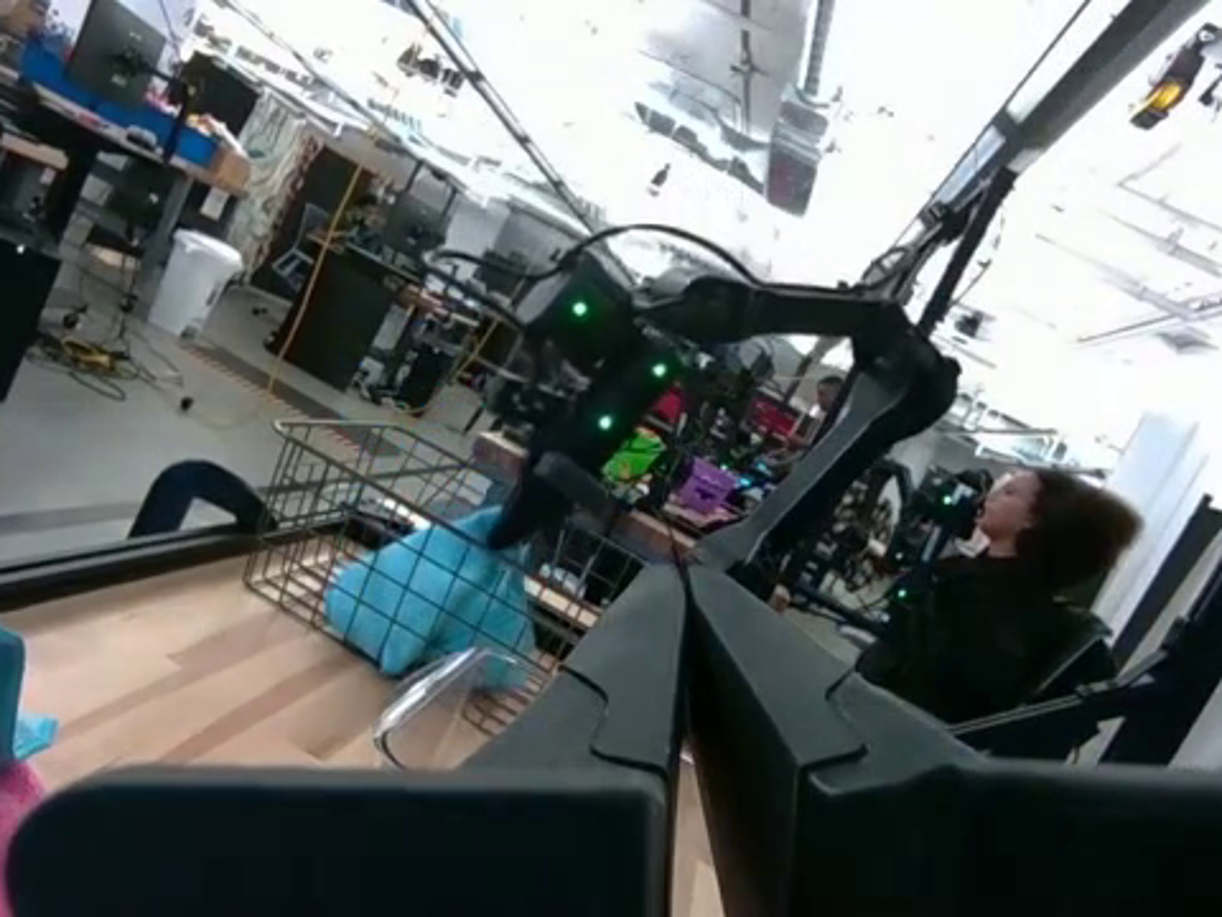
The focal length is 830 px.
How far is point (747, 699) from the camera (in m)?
0.07
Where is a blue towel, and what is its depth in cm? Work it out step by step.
Pixel: (431, 599)
Edges: (326, 611), (522, 580)
Apparent span = √((522 - 326)² + (611 - 580)²) = 198 px
Actual span ≈ 14.2 cm
Distance = focal length · actual span / apparent span = 830 · 14.2 / 198 = 59.5 cm
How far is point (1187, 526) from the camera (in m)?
3.74
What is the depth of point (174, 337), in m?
4.96
